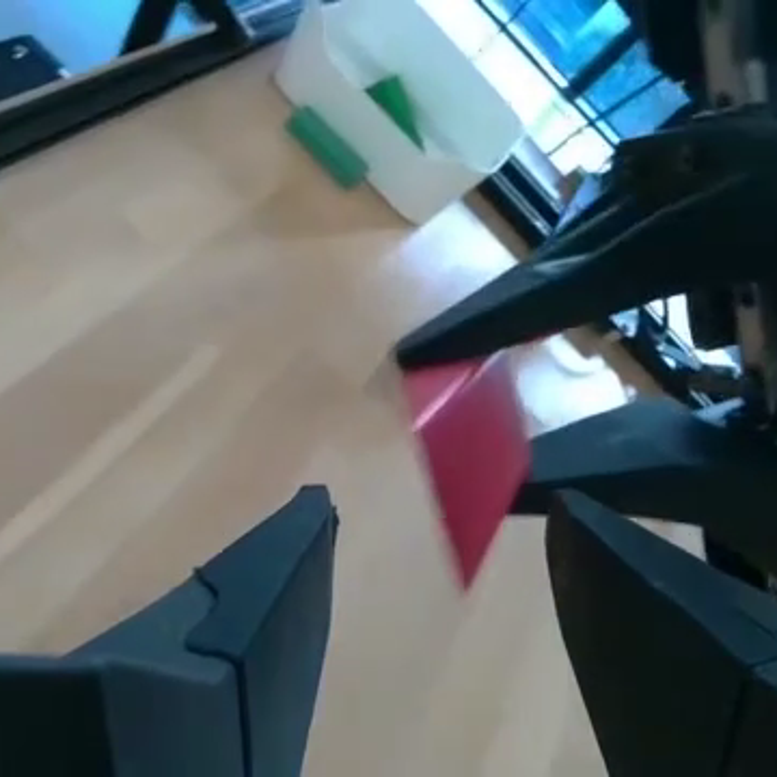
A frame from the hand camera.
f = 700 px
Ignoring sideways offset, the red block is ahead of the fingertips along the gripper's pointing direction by 31 mm.
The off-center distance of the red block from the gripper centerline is 8 mm right.
